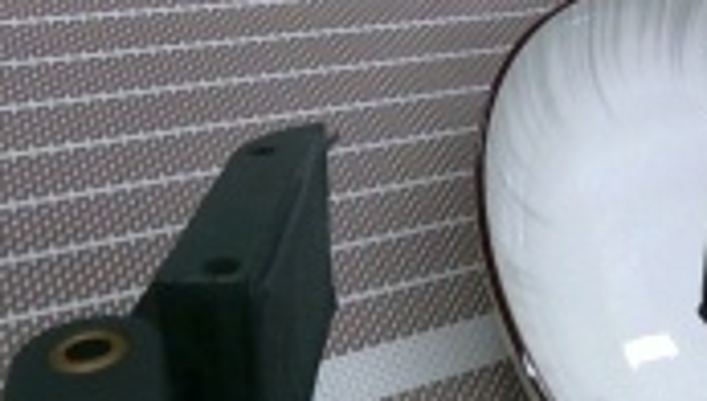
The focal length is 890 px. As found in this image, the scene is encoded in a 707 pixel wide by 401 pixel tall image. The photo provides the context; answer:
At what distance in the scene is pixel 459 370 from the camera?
19.8cm

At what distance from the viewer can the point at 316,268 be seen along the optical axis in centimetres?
9.5

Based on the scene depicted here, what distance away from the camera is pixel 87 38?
0.224 meters

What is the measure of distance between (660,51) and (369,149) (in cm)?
9.1

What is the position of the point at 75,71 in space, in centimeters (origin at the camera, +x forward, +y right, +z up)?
(21.8, -6.5, 3.1)

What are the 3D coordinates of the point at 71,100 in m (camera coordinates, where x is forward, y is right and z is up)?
(0.213, -0.065, 0.024)

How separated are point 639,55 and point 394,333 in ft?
0.359

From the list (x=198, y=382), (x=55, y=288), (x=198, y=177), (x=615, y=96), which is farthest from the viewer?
(x=615, y=96)

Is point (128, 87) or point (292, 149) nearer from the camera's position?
point (292, 149)

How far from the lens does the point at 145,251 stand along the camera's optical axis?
0.197m

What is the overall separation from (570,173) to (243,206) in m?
0.155

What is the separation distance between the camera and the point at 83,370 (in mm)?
69

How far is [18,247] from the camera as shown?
19.1 centimetres

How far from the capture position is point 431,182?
225 mm

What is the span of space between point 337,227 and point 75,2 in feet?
0.291

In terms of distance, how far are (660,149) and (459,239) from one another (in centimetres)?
6.9

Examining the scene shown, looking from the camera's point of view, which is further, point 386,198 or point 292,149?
point 386,198

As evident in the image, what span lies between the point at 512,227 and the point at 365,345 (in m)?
0.042

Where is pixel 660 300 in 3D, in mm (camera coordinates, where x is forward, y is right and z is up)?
(219, 78, -25)

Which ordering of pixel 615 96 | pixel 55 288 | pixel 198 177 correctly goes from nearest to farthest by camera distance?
pixel 55 288 < pixel 198 177 < pixel 615 96

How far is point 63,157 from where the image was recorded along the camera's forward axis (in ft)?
0.673

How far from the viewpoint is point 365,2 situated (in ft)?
0.833
